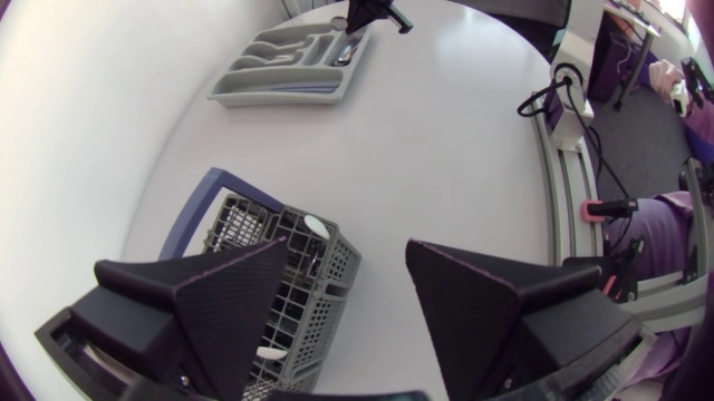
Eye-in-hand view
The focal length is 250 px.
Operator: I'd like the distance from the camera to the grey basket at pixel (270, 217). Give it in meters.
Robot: 0.244m or so.
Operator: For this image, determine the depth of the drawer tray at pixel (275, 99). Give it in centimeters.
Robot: 48.6cm.
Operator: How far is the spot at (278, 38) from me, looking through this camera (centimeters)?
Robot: About 63.6cm.
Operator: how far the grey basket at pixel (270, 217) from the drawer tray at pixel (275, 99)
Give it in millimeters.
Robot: About 325mm, straight-line.
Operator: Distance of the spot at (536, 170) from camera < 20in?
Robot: yes
